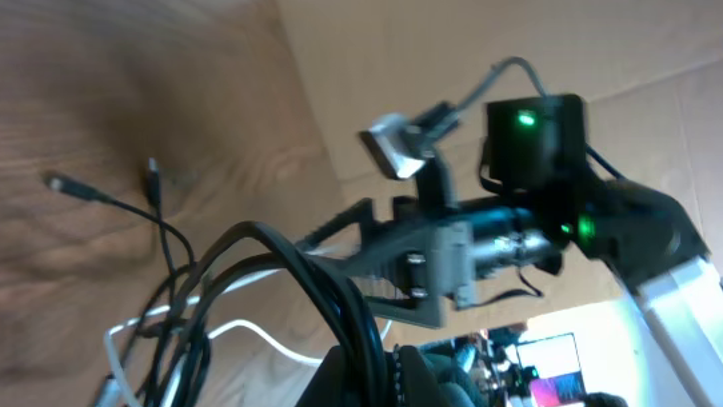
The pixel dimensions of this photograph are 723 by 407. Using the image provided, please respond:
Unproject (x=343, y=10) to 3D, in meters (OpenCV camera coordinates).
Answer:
(-0.034, -0.378, 0.858)

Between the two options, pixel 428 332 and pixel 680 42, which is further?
pixel 428 332

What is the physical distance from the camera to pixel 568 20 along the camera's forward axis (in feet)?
2.537

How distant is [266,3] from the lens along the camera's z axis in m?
0.837

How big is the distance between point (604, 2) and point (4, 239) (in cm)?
89.2

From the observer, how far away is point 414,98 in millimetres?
867

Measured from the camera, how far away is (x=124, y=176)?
386mm

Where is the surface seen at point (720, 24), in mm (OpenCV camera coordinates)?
(615, -306, 723)

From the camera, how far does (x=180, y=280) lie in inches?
16.28

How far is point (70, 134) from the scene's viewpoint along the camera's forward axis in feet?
1.135

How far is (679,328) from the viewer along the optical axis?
0.300m

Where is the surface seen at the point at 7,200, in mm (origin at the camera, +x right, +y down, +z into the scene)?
(-230, -2, 287)

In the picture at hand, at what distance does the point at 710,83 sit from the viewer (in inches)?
29.41

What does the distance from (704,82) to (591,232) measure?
2.252ft

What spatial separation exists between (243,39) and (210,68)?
15.2 centimetres

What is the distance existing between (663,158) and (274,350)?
0.773m

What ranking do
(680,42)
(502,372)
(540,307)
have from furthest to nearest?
(502,372)
(540,307)
(680,42)

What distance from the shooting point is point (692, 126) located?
2.523ft

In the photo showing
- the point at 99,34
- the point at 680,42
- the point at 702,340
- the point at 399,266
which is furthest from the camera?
the point at 680,42

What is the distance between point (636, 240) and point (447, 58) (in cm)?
63.1

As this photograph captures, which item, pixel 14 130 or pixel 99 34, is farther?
pixel 99 34

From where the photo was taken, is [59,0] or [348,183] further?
[348,183]

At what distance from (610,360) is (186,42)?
318.1cm
